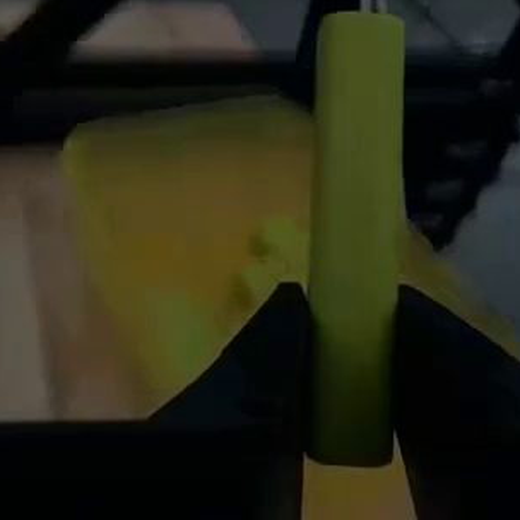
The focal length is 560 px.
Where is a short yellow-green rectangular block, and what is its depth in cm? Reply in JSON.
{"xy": [356, 231], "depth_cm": 8.8}
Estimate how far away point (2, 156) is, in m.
0.306
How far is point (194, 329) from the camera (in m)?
0.197
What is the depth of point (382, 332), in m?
0.086
